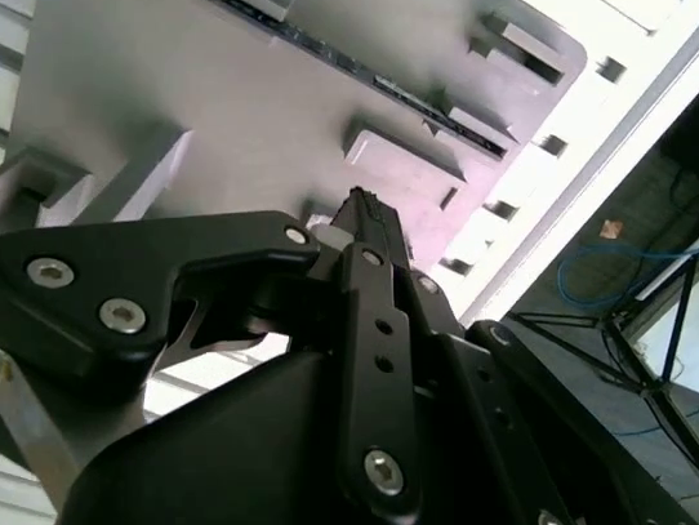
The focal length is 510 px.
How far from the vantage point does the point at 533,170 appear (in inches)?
10.04

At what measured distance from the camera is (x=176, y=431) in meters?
0.065

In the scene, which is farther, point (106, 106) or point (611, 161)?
point (611, 161)

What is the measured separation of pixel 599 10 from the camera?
0.216 meters

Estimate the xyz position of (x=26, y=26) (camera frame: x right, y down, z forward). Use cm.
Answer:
(-14.0, -10.3, 21.3)

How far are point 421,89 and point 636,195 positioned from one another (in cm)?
113.1

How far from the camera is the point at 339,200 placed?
0.254 m

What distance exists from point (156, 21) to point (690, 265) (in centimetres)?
116.8

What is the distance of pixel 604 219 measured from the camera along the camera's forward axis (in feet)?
3.958

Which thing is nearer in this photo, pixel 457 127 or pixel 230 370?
pixel 457 127

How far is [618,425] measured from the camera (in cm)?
161.5

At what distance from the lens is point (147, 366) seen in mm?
74

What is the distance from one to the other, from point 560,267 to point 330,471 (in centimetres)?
131.5

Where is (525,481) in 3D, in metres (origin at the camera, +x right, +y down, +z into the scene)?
(0.025, 0.032, 0.075)

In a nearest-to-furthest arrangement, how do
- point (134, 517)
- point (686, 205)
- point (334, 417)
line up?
1. point (134, 517)
2. point (334, 417)
3. point (686, 205)

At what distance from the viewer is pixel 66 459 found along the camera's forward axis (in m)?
0.065

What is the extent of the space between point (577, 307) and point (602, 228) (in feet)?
0.764

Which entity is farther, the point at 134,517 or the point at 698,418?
the point at 698,418

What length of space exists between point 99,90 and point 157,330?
19.0 cm

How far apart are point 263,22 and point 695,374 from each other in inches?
57.83

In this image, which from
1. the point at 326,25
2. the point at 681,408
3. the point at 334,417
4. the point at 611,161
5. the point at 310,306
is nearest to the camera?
the point at 334,417

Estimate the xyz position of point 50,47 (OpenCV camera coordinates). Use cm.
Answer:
(-12.9, -9.3, 21.2)

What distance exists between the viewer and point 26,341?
0.230ft
